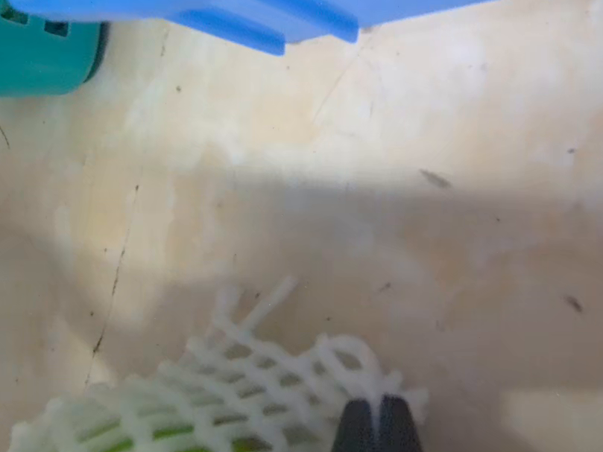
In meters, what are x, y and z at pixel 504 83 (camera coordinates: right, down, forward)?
(0.040, -0.026, 0.092)

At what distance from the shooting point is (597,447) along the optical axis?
85mm

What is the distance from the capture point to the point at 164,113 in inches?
6.47

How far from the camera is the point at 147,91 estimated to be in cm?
17.1

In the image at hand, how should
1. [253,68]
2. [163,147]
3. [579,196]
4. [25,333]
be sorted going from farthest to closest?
1. [25,333]
2. [163,147]
3. [253,68]
4. [579,196]

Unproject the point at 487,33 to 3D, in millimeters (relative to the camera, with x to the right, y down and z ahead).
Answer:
(37, -36, 93)

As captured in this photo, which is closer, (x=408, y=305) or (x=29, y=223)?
(x=408, y=305)

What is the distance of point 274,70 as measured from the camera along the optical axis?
0.434 feet

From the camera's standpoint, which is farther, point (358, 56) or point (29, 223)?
point (29, 223)

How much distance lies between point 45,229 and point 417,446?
17.7 centimetres

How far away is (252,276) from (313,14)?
0.219 feet

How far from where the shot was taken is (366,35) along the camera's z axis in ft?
0.37

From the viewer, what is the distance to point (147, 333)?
0.17 meters

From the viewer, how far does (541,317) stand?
0.295 feet

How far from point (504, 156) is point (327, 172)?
4.3 centimetres

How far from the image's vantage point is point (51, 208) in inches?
8.30

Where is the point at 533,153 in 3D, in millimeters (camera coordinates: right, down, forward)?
(44, -13, 89)

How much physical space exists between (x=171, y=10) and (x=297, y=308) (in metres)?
0.07

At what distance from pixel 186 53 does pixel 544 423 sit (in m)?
0.13

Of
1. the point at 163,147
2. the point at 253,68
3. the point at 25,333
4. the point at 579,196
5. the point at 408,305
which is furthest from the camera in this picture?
the point at 25,333

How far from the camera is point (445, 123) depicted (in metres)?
0.10

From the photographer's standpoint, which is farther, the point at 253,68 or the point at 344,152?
the point at 253,68
